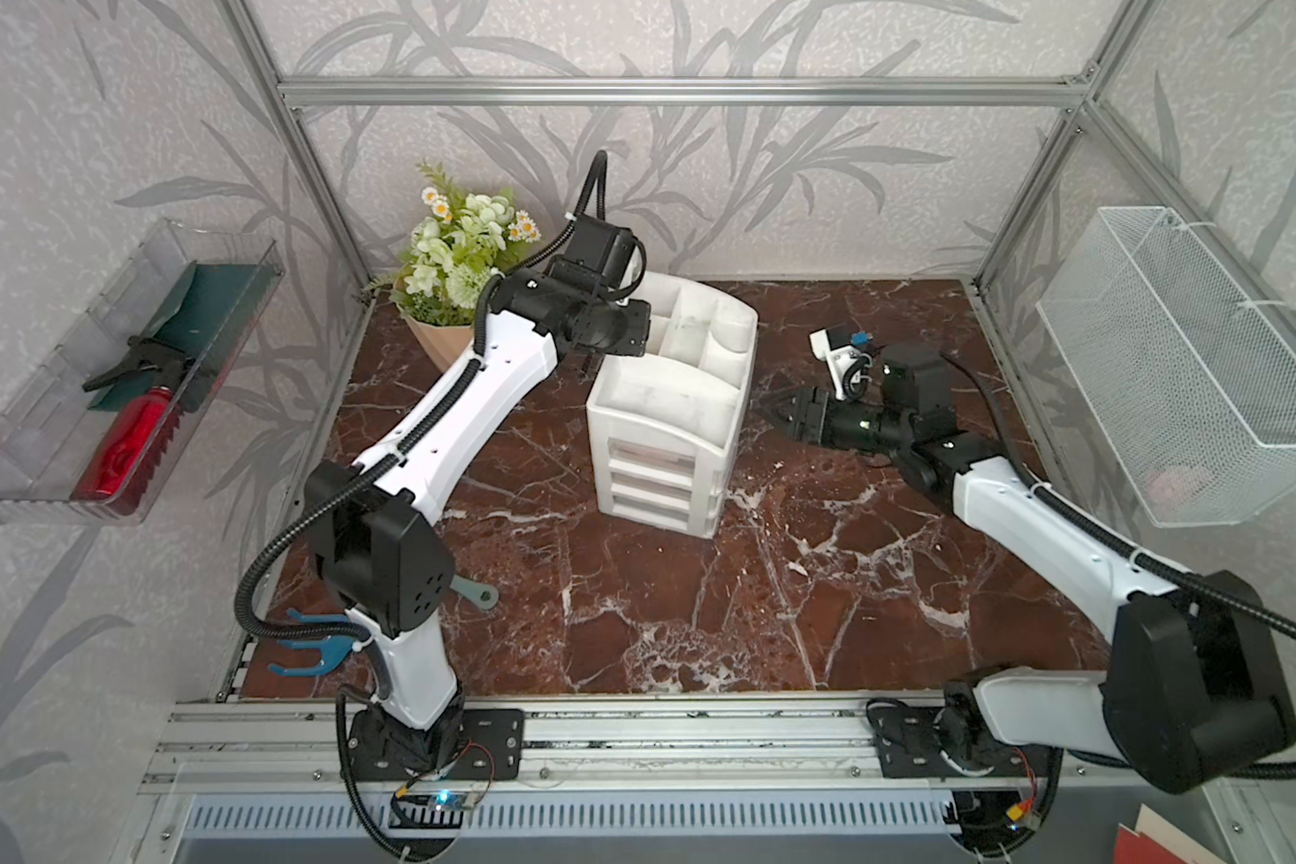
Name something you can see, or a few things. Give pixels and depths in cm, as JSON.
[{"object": "red brush in tray", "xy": [120, 473], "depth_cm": 56.6}, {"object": "green card in tray", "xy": [215, 303], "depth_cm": 77.5}, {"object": "black clamp in tray", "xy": [170, 363], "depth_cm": 66.6}, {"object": "white wire mesh basket", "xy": [1226, 399], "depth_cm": 61.9}]
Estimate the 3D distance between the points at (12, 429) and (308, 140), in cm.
58.8
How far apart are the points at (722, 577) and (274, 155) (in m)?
0.904
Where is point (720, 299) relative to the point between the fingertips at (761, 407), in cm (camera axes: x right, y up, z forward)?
-4.7, 13.9, 4.9
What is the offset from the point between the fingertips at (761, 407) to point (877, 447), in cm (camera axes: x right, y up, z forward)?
11.0, -3.3, -10.5
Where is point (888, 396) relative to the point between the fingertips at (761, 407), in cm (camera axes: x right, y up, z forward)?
11.0, 2.6, -13.7
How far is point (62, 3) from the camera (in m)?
0.633
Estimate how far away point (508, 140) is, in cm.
105.0
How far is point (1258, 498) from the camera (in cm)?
67.6
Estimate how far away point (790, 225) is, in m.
1.189
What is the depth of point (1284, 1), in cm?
69.7
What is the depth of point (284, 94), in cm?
94.8
